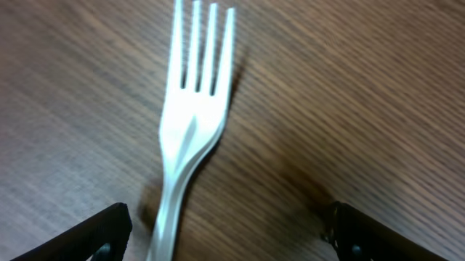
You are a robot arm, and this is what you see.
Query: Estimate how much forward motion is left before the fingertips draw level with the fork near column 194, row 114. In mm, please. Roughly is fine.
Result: 23 mm
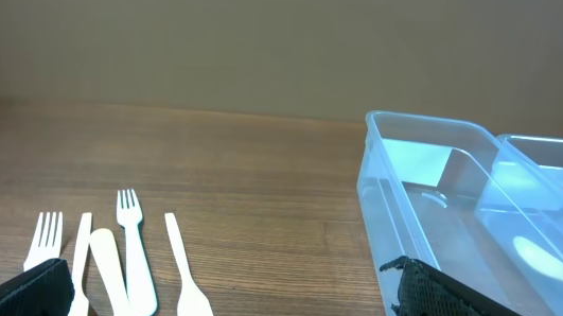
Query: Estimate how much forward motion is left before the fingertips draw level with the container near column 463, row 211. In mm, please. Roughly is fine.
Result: 266 mm
